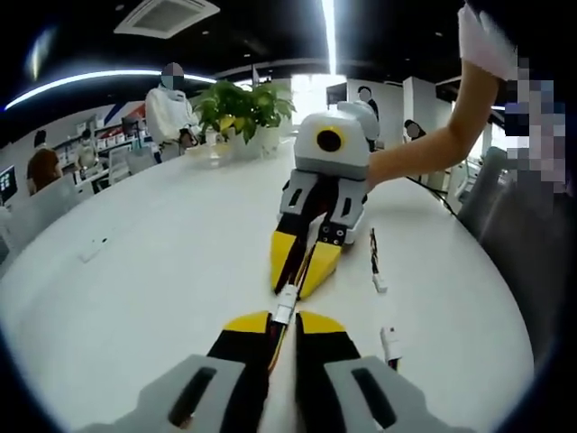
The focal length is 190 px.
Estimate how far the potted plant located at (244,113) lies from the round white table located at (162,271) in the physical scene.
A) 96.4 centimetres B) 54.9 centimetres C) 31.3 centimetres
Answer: B
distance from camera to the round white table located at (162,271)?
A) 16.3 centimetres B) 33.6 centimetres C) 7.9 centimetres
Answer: A
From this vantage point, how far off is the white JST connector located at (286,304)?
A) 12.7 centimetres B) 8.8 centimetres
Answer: A
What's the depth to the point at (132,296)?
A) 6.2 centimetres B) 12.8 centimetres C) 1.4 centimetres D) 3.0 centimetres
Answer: B
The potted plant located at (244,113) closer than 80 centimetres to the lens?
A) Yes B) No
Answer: A
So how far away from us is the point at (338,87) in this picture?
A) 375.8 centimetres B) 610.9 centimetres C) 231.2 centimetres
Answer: C
